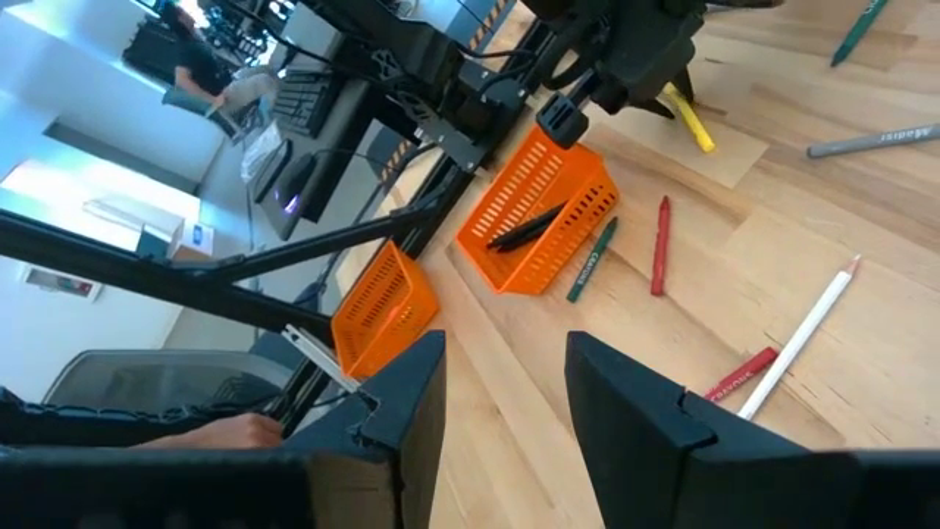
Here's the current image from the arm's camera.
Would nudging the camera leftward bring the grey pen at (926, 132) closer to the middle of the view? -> no
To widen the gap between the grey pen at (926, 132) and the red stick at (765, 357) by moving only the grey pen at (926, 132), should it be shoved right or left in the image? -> right
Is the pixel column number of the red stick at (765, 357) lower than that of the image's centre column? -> no
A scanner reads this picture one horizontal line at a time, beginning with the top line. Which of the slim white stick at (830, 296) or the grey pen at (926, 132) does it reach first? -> the grey pen
